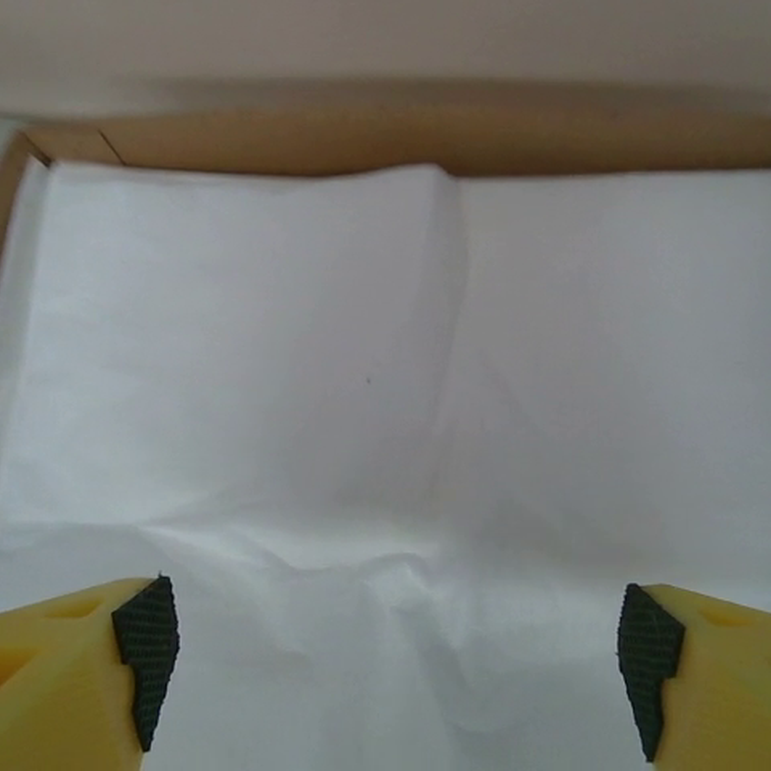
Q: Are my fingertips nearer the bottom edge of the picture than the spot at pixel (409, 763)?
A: No.
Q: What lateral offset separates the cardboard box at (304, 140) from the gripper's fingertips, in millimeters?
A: 25mm left, approximately.
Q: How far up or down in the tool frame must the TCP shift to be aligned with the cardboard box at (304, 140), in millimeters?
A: The gripper should go 55mm up.
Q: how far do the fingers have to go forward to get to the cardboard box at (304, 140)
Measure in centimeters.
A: About 11.3cm.
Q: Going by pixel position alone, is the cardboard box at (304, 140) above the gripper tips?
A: Yes.
